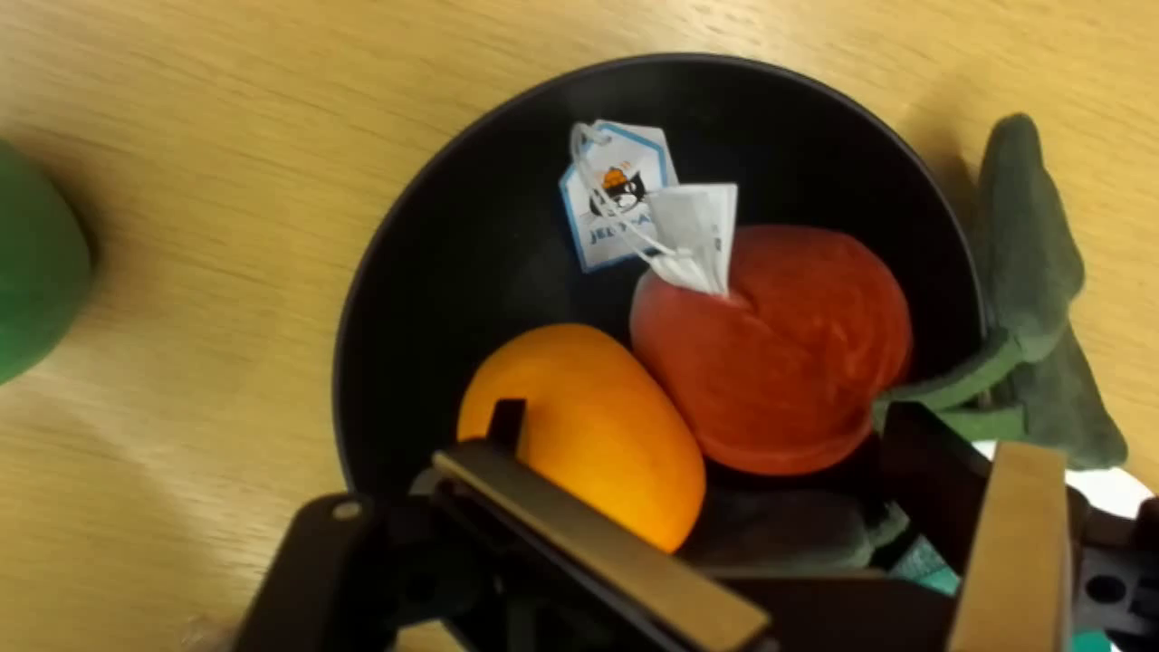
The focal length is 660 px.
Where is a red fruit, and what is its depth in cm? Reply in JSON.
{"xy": [774, 359], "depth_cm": 16.8}
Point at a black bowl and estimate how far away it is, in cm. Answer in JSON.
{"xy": [468, 277], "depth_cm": 21.1}
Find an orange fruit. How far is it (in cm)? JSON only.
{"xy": [609, 445], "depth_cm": 15.8}
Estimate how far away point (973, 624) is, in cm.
7.4
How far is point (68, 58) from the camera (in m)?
0.196
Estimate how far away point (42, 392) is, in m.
0.219
